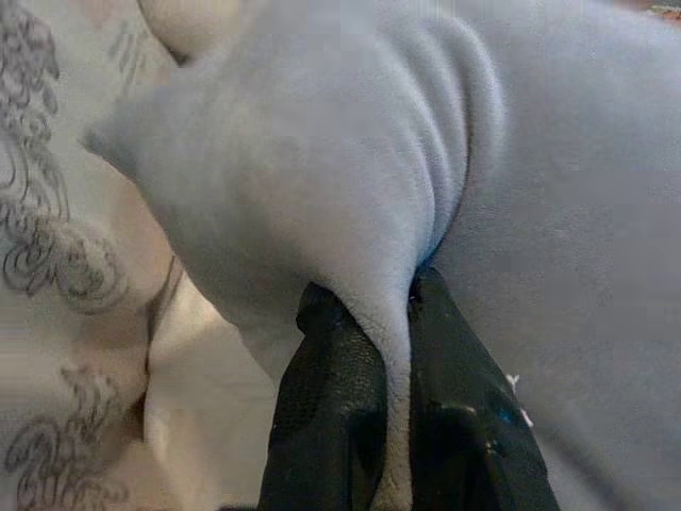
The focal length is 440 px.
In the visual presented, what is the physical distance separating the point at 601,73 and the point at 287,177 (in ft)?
0.26

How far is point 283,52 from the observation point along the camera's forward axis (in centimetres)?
9.9

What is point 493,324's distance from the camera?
9.9 cm

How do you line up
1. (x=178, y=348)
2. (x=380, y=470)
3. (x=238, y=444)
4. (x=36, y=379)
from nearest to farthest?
1. (x=380, y=470)
2. (x=36, y=379)
3. (x=238, y=444)
4. (x=178, y=348)

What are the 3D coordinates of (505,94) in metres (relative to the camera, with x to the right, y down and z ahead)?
(0.038, -0.038, 0.101)

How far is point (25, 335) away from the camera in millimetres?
235

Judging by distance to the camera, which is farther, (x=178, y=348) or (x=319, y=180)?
(x=178, y=348)

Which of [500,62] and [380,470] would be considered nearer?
[380,470]

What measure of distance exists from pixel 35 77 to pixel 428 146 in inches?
15.05

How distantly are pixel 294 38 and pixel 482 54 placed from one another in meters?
0.04

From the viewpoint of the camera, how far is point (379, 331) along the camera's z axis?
0.07 metres

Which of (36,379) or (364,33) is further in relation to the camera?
(36,379)

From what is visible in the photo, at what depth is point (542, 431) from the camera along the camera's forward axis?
8.8cm

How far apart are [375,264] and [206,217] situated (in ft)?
0.19

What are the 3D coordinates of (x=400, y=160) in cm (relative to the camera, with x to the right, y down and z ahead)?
(1.0, -1.8, 8.1)

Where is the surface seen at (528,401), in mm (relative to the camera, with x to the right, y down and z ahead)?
(39, 30, 92)

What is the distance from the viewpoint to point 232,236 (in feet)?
0.34

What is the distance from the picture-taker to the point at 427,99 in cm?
9.0

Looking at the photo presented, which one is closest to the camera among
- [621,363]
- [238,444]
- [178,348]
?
[621,363]

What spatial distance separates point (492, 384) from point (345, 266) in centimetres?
2.8

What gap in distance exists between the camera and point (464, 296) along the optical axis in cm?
10.0

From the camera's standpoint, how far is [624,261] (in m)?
0.10

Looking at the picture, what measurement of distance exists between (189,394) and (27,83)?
26.6 centimetres
